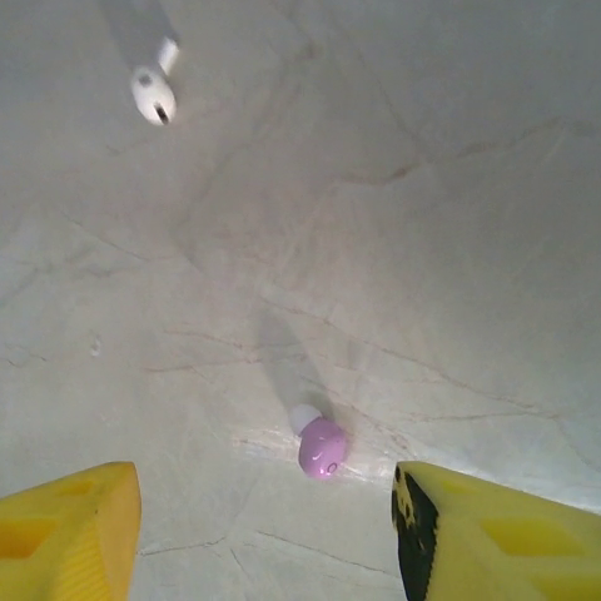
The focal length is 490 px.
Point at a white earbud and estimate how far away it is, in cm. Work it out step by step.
Location: (155, 100)
Opposite edges: (132, 80), (167, 81)
Apparent span = sqrt((167 - 132)^2 + (81 - 80)^2) = 35 px
Physical span ≈ 1.3 cm
Depth = focal length * physical span / apparent span = 490 * 1.3 / 35 = 18.2 cm
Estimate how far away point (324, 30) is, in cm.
16.8
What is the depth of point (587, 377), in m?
0.142
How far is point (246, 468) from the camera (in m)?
0.203
